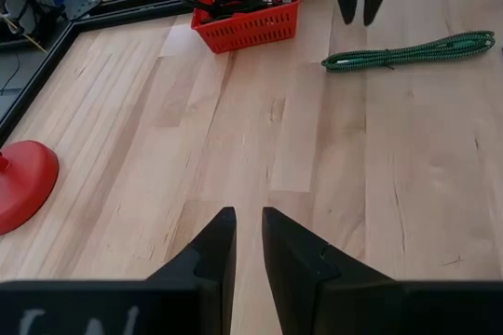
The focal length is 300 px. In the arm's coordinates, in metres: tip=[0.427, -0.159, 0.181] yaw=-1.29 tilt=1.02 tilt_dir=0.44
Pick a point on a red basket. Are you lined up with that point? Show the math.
Red basket: pixel (265, 26)
Where the gripper would land, going straight down: (292, 321)
Gap right in the image ≈ 0.018 m (as if seen from straight overhead; perspective puts the point's pixel left of the landing spot)
Gap up in the image ≈ 0.360 m
Image right, in the arm's axes = (cos(yaw), sin(yaw)) = (cos(-1.29), sin(-1.29)) = (0.277, -0.961)
Image up, in the arm's axes = (-sin(yaw), cos(yaw)) = (0.961, 0.277)
Move = gap right × image right + gap up × image up = 0.018 × (0.277, -0.961) + 0.360 × (0.961, 0.277) = (0.351, 0.082) m
Target = tip + move = (0.427, -0.159) + (0.351, 0.082) = (0.778, -0.077) m
Length of the move = √(0.351² + 0.082²) = 0.360 m
Lined up (within 0.02 m)? 0.360 ≥ 0.02, so no
